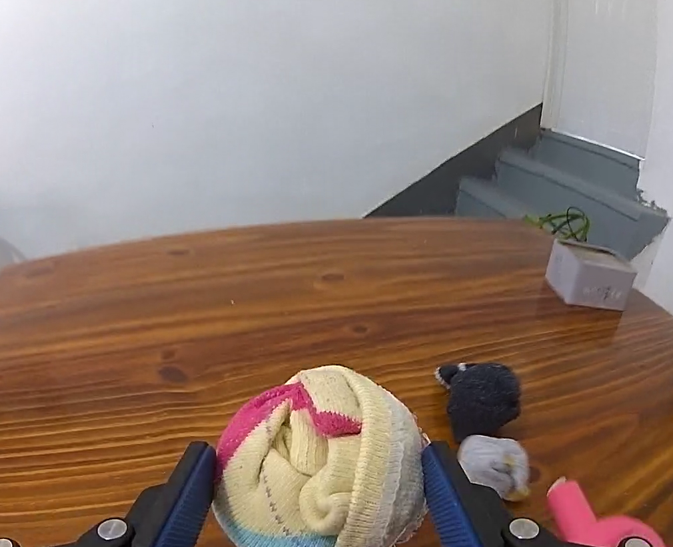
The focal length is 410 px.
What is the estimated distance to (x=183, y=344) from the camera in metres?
0.347

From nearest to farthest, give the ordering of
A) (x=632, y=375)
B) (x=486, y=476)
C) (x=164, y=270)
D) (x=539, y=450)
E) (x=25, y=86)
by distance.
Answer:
1. (x=486, y=476)
2. (x=539, y=450)
3. (x=632, y=375)
4. (x=164, y=270)
5. (x=25, y=86)

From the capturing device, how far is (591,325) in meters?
0.414

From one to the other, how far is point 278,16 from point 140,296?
1526 millimetres

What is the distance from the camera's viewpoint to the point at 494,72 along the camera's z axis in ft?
5.750

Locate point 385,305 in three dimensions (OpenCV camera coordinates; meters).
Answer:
(0.051, 0.032, 0.424)

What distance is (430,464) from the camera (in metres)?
0.098

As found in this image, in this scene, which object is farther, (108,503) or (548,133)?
(548,133)

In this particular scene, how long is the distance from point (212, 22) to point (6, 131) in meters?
1.025

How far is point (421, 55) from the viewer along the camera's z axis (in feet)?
5.455

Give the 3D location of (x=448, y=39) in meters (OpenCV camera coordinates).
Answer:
(0.518, -1.111, 1.646)

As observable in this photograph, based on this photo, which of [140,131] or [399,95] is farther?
[399,95]

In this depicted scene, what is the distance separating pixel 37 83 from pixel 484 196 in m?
2.060

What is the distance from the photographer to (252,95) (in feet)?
5.232

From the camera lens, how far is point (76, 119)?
56.15 inches

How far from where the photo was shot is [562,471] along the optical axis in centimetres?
22.7

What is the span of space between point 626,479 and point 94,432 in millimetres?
390

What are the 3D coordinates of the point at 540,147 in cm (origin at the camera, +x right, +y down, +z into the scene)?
(107.8, -71.1, 194.0)

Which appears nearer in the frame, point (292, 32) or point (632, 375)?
point (632, 375)

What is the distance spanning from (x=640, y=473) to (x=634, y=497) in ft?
0.087

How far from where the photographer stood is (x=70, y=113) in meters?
1.408

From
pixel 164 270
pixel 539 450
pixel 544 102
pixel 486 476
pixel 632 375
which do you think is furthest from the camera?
pixel 544 102

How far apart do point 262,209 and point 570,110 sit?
1.595 metres
